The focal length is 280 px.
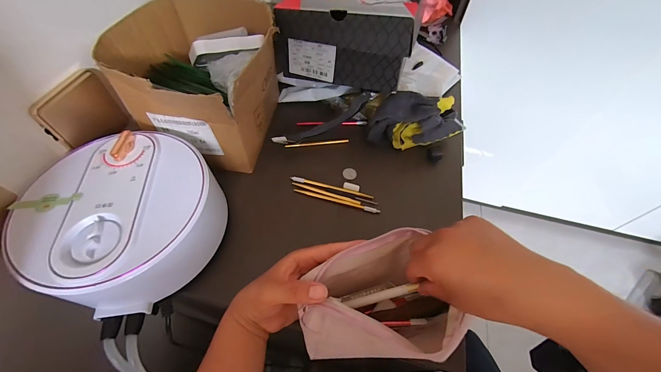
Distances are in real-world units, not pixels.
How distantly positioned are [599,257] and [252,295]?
4.856ft

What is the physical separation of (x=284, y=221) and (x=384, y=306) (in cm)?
18.3

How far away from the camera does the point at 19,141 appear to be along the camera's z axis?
0.307 meters

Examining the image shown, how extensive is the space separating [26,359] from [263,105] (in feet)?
1.494

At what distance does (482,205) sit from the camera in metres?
1.334

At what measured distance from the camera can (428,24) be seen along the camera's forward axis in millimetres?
675

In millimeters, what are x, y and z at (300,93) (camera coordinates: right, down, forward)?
(-57, -174, 528)

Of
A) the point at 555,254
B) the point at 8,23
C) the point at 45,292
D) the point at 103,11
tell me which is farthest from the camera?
the point at 555,254

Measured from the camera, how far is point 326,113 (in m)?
0.534

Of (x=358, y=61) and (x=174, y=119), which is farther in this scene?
(x=358, y=61)

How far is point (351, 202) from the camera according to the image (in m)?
0.413

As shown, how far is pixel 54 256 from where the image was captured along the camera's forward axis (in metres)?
0.262

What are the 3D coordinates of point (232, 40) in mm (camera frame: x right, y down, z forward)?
(-125, -185, 354)

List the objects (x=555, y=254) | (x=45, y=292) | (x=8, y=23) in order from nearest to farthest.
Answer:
(x=45, y=292), (x=8, y=23), (x=555, y=254)

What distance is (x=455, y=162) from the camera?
464 millimetres

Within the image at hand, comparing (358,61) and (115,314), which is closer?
(115,314)

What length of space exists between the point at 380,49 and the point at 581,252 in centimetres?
133.7

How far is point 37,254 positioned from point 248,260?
210 millimetres

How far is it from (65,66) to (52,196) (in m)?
0.167

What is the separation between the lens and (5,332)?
335mm

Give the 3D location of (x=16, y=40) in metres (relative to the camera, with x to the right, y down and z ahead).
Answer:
(-0.334, -0.154, 0.296)

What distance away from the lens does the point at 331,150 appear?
47.0 centimetres
